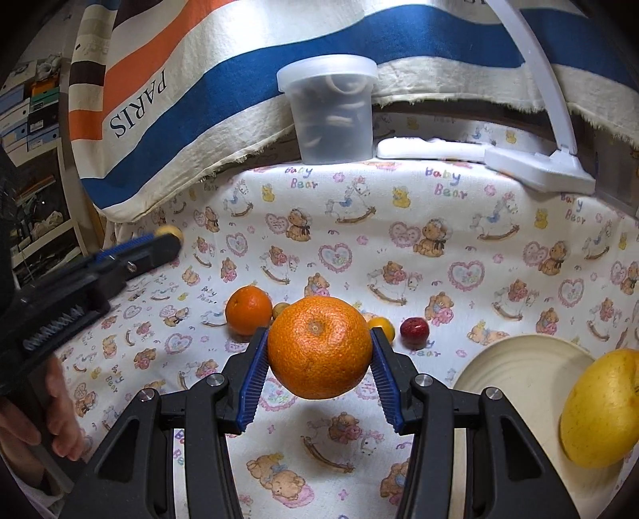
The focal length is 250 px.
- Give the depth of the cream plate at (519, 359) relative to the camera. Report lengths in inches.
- 5.9in
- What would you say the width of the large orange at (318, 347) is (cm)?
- 4.6cm
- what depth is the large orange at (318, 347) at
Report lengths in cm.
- 9.4cm
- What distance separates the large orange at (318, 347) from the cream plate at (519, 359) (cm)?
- 18.8cm
